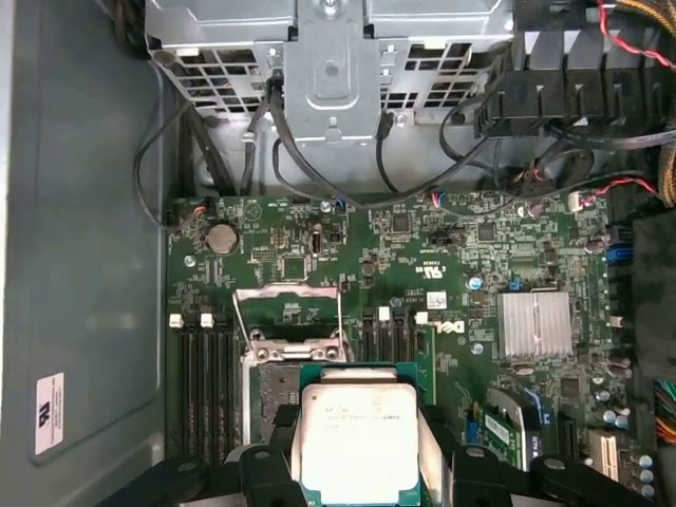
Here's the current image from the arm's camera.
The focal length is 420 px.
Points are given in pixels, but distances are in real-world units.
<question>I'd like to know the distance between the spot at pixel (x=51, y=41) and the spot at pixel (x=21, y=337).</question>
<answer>~126 millimetres</answer>
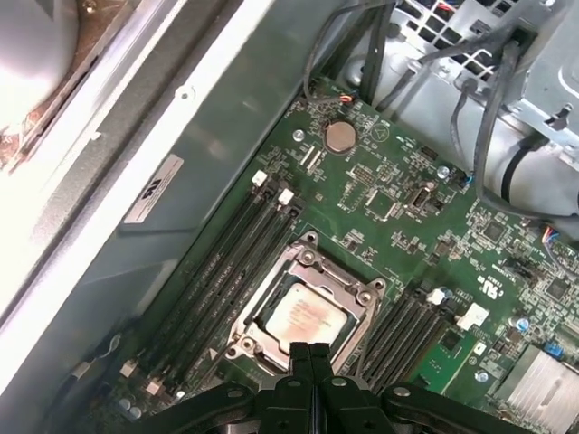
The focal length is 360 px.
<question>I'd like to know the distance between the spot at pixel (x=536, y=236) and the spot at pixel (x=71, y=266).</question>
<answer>~271 millimetres</answer>
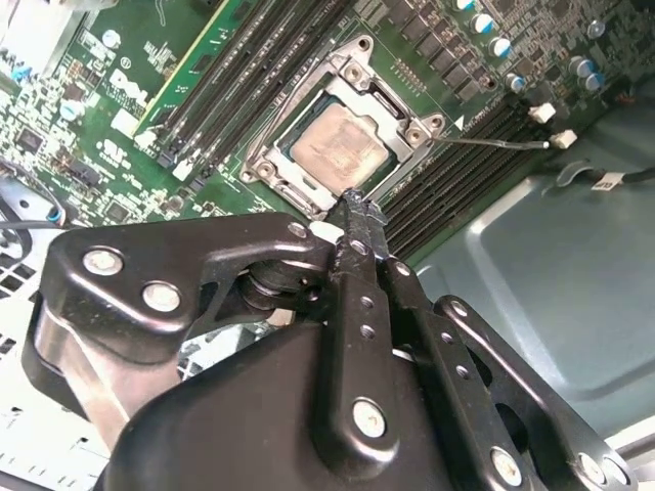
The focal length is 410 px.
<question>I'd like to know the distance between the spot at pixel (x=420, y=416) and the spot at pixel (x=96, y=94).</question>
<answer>~222 millimetres</answer>
